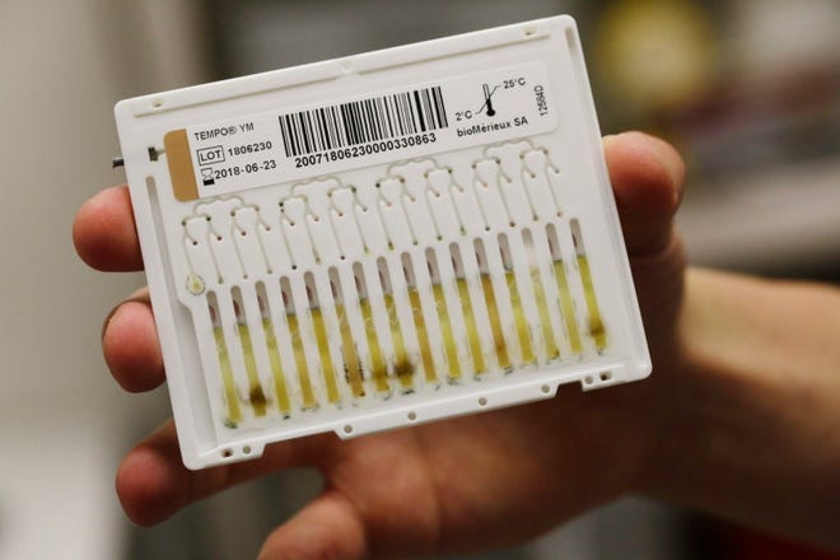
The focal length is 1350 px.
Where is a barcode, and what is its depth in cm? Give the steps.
Pixel: (363, 121)
Edges: (283, 136), (443, 106)
Size in pixels = sqrt((443 - 283)**2 + (136 - 106)**2) = 163 px
Physical size ~ 3.3 cm
Distance = focal length * physical size / size in pixels = 1350 * 3.3 / 163 = 27.3 cm
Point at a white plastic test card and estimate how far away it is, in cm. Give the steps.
Pixel: (379, 238)
Edges: (150, 280), (612, 200)
Size in pixels = sqrt((612 - 150)**2 + (280 - 200)**2) = 469 px
Physical size ~ 9.5 cm
Distance = focal length * physical size / size in pixels = 1350 * 9.5 / 469 = 27.3 cm
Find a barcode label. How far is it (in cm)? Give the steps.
Pixel: (367, 127)
Edges: (176, 158), (550, 93)
Size in pixels = sqrt((550 - 176)**2 + (158 - 93)**2) = 380 px
Physical size ~ 7.7 cm
Distance = focal length * physical size / size in pixels = 1350 * 7.7 / 380 = 27.4 cm
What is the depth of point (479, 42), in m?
0.276
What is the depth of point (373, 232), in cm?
27.2
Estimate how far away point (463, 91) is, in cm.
27.6
